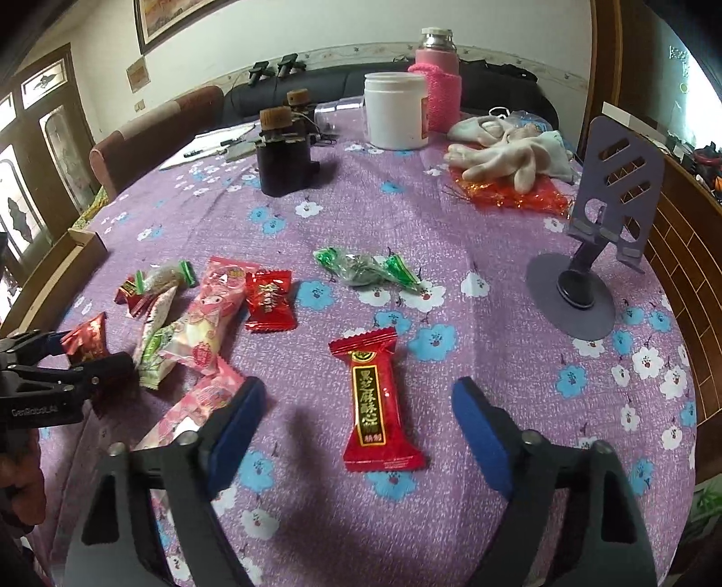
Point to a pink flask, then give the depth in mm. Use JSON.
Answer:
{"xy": [438, 81], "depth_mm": 291}

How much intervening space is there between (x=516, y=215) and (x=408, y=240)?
11.0cm

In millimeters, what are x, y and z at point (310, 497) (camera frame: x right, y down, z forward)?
(-22, 86, 100)

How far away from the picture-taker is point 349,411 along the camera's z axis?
0.13 metres

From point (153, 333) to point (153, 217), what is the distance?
0.831 feet

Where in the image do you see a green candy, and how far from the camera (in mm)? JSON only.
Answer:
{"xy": [366, 269], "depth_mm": 166}

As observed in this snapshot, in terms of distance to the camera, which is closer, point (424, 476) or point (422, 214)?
point (424, 476)

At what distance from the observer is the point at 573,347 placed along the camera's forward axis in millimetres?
132

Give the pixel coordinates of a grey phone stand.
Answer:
(600, 226)

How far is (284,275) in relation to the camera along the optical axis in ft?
0.57

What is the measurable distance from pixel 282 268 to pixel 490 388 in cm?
15.6

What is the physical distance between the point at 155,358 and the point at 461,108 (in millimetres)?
1437

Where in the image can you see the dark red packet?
[88,337]

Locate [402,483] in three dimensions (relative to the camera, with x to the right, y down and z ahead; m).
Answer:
(0.019, 0.078, 0.102)

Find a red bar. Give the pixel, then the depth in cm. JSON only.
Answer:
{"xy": [377, 402], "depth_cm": 11.2}

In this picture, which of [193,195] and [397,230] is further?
[193,195]

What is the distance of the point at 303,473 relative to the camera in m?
0.11

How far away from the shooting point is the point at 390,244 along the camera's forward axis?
199 millimetres

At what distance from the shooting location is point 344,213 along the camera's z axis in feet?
0.76

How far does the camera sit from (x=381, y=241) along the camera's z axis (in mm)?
203

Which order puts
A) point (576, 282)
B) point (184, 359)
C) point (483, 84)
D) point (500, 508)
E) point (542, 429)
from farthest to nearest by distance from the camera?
point (483, 84) → point (576, 282) → point (184, 359) → point (542, 429) → point (500, 508)

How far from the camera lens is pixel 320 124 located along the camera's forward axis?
35.2cm
